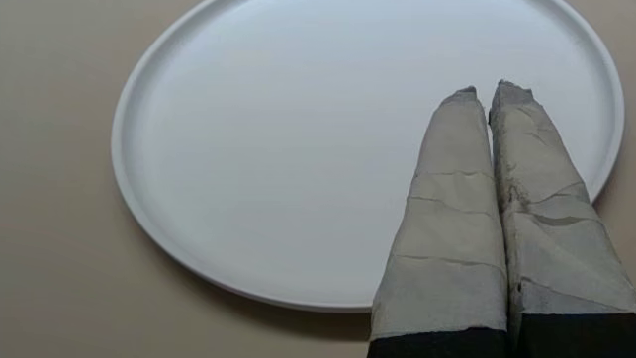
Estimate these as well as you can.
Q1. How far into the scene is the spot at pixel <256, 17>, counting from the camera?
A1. 38.5 centimeters

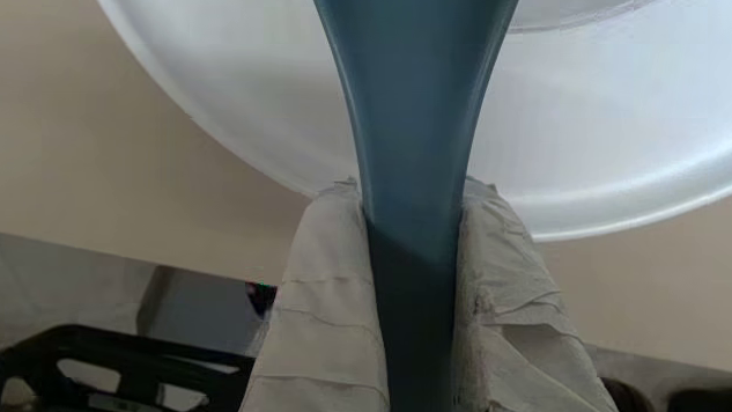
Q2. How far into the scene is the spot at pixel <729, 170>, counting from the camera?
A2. 24.4 centimeters

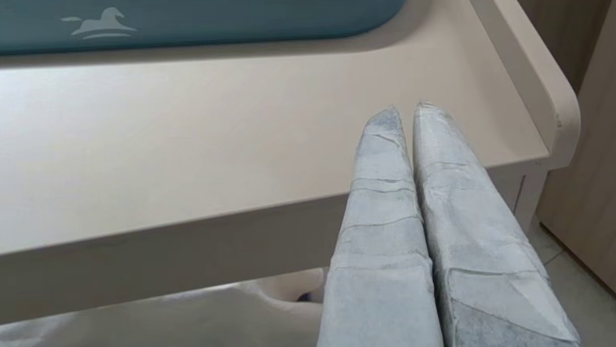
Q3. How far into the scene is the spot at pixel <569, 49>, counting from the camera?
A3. 103.7 centimeters

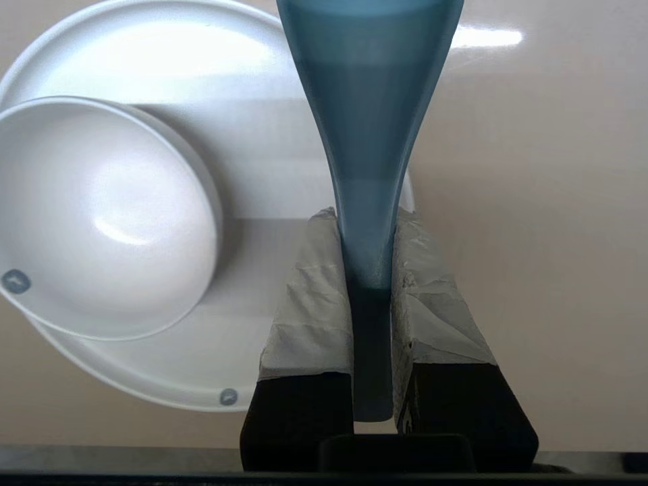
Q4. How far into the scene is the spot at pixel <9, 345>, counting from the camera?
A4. 30.1 centimeters

